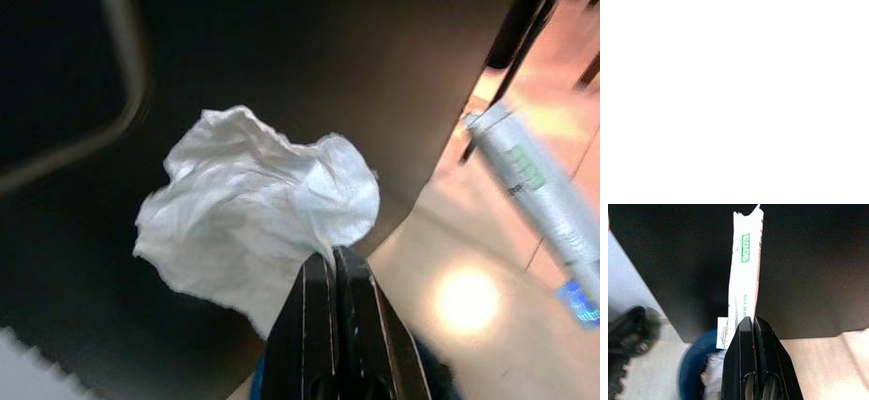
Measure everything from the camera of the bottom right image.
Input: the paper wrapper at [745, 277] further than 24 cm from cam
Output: No
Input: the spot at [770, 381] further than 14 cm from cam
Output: No
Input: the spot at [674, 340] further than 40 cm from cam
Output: Yes
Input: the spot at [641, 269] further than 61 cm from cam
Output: No
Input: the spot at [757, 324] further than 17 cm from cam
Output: No
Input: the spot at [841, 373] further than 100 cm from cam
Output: No
